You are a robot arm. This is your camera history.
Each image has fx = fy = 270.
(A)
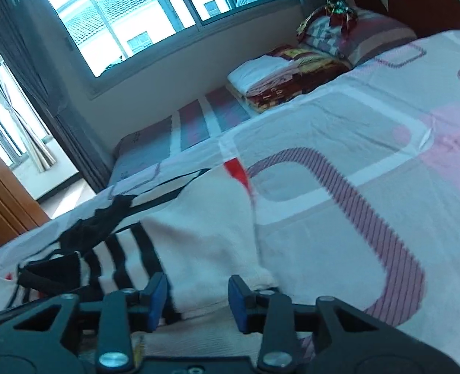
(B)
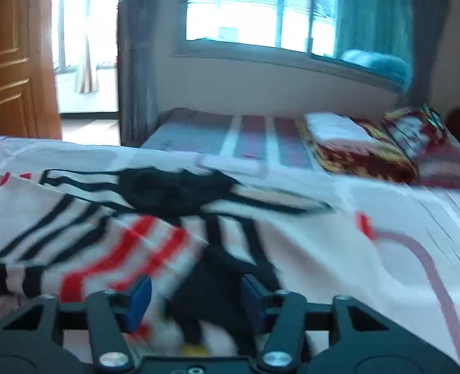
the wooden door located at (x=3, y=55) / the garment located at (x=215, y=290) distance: 2.2 meters
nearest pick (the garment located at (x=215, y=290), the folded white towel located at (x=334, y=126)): the garment
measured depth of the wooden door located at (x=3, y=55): 1.3 meters
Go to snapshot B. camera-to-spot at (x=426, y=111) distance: 1.4 meters
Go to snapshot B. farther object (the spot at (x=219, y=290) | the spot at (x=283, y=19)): the spot at (x=283, y=19)
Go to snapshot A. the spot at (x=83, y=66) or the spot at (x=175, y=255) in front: the spot at (x=175, y=255)
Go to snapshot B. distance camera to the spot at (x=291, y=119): 1.8 meters
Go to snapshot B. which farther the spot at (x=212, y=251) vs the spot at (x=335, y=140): the spot at (x=335, y=140)
